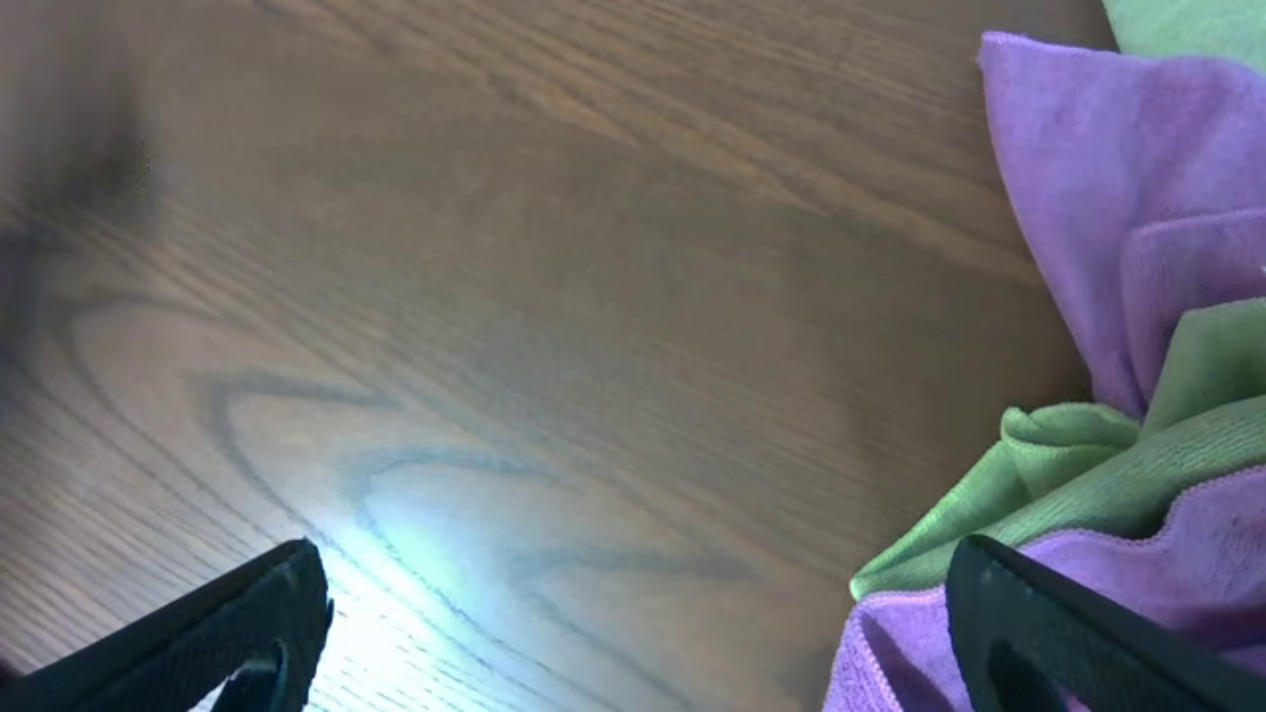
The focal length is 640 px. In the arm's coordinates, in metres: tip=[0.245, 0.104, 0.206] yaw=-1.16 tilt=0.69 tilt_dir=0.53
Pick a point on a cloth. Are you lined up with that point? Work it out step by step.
Cloth: at (1183, 576)
Spot straight below the gripper: (672, 542)
Gap right in the image ~ 0.180 m
Gap up in the image ~ -0.008 m
Image right, in the arm's axes = (cos(yaw), sin(yaw)) = (cos(-1.16), sin(-1.16)) = (0.399, -0.917)
Image up, in the arm's axes = (-sin(yaw), cos(yaw)) = (0.917, 0.399)
Move = gap right * image right + gap up * image up = 0.180 * (0.399, -0.917) + (-0.008) * (0.917, 0.399) = (0.064, -0.168) m
New position = tip + move = (0.245, 0.104) + (0.064, -0.168) = (0.309, -0.064) m
Distance to move = sqrt(0.064**2 + (-0.168)**2) = 0.180 m
Lined up (within 0.02 m)? 0.180 >= 0.02, so no
